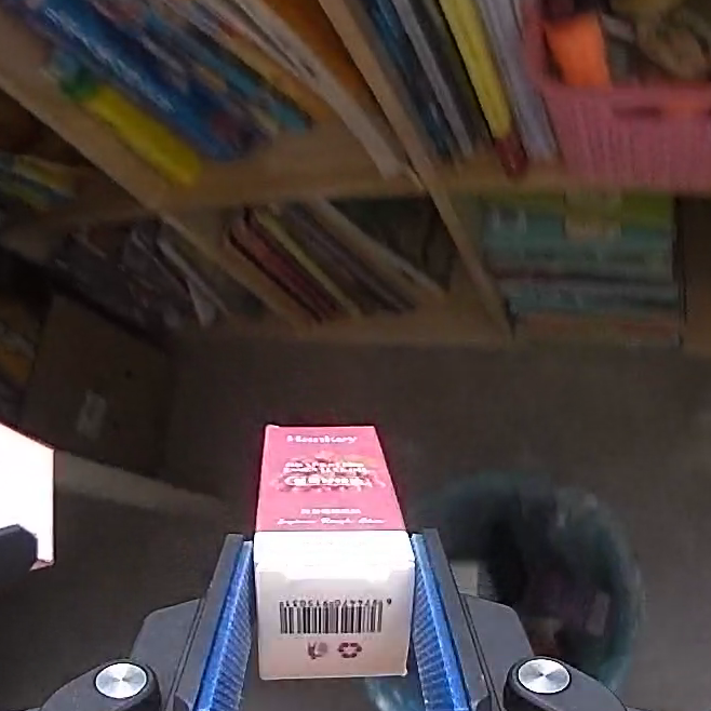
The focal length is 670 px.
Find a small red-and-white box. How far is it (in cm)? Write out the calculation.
Position in the image: (331, 553)
Endpoints: (253, 552), (412, 552)
Span in the image = 412 - 253 = 159 px
True span ≈ 2.8 cm
Depth = focal length × true span / span in the image = 670 × 2.8 / 159 = 11.8 cm
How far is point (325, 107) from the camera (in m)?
0.568
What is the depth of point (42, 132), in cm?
64.0
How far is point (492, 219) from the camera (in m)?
0.645
